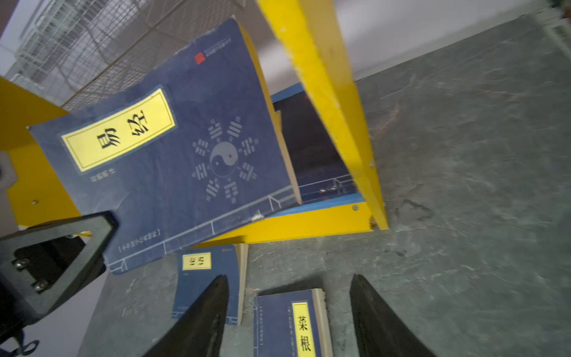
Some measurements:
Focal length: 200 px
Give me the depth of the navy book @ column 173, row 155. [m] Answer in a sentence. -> Relative to the camera, the navy book @ column 173, row 155 sits at a depth of 0.162 m.
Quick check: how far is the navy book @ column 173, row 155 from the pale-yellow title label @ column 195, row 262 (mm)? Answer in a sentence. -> The distance separating the navy book @ column 173, row 155 and the pale-yellow title label @ column 195, row 262 is roughly 360 mm.
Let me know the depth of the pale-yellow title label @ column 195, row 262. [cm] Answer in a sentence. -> From where the picture was taken, the pale-yellow title label @ column 195, row 262 is about 44.3 cm away.
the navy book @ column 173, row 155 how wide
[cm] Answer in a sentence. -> The navy book @ column 173, row 155 is approximately 13.1 cm in width.
